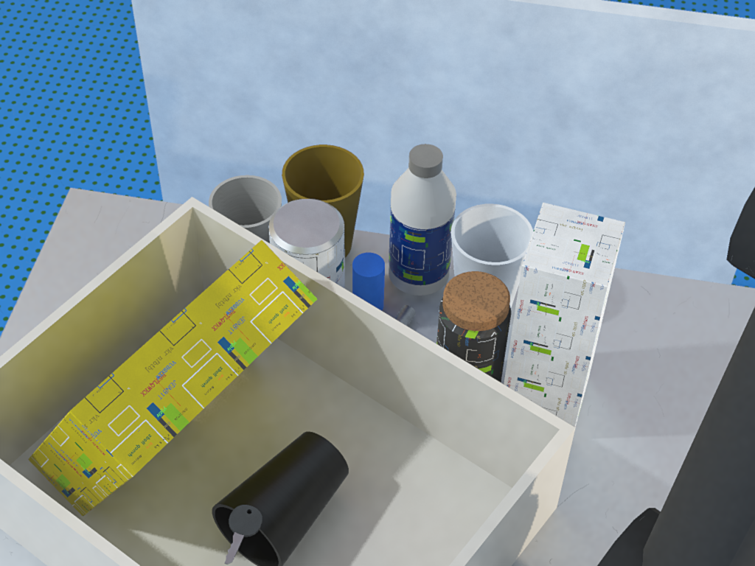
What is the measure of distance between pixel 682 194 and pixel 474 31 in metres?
0.330

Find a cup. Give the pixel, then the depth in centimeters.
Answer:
(491, 242), 122.5 centimeters

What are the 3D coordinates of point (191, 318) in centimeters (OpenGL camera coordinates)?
(-14.3, -2.7, -100.8)

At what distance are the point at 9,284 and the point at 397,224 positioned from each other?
1.351m

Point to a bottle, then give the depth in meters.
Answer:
(422, 224), 1.177 meters

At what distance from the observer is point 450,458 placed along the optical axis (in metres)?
1.131

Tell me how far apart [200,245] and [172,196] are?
0.535m

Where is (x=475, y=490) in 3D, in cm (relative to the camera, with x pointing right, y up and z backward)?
(8.3, -17.6, -111.1)

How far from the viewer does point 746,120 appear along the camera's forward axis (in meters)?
1.443

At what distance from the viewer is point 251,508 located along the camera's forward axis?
1010mm

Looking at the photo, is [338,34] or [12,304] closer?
[338,34]

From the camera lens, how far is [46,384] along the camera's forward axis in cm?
110.6

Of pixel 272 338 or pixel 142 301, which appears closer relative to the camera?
pixel 272 338

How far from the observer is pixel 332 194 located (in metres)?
1.277

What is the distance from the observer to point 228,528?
1.066m

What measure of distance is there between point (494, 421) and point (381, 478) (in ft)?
0.388

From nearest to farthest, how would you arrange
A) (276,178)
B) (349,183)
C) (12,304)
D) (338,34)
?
1. (349,183)
2. (338,34)
3. (276,178)
4. (12,304)

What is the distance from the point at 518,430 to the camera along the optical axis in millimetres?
1050

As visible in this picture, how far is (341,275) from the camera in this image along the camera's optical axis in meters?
1.179
